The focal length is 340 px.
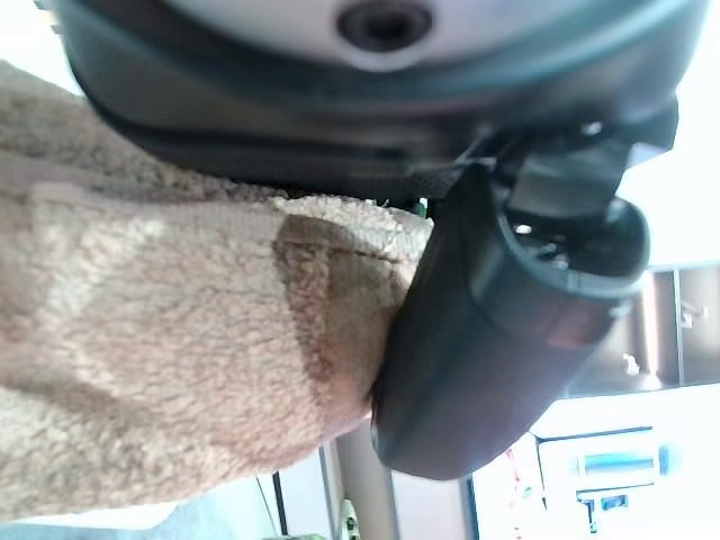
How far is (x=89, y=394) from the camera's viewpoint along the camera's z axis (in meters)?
0.072

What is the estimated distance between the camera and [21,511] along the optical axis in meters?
0.062

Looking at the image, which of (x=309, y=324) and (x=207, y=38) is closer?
(x=207, y=38)

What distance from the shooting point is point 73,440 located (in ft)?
0.242

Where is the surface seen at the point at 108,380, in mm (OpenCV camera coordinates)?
(-57, 21, 72)

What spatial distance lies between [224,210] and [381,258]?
0.033 meters

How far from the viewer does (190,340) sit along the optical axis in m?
0.074

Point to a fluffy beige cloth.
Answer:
[170, 339]

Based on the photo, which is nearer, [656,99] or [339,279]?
[656,99]

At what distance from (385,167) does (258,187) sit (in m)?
0.026

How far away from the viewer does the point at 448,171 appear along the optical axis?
6.5 cm

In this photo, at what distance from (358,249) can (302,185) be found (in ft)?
0.056

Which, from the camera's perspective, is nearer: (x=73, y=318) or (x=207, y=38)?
(x=207, y=38)

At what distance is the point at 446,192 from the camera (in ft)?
0.231

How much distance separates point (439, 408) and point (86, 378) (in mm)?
74

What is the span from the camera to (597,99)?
0.047 m

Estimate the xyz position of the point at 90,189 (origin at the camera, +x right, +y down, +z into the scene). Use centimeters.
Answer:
(-5.4, -1.8, 6.5)

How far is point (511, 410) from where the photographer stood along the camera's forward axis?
66 mm
